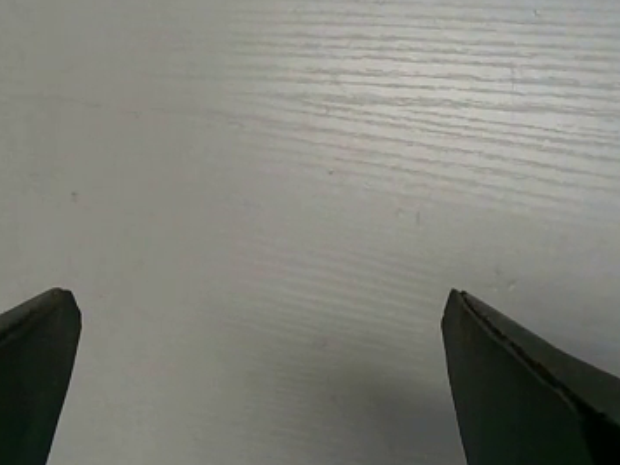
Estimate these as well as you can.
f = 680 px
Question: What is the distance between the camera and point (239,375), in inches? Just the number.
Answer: 11.0

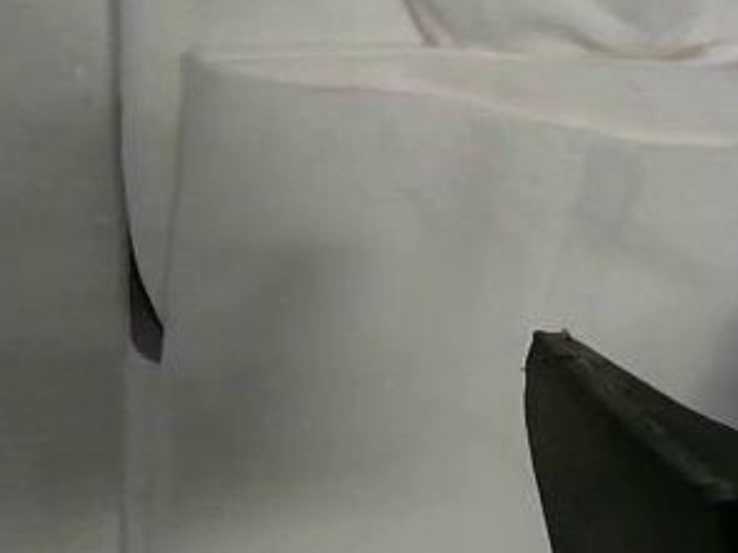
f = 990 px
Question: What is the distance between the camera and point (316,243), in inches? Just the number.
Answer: 8.9

